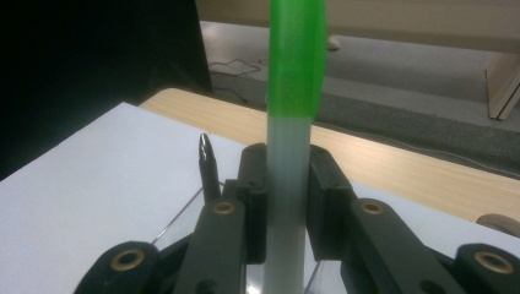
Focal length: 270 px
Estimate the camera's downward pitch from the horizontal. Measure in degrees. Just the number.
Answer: 43
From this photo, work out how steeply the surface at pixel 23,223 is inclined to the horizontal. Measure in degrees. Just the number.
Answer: 0
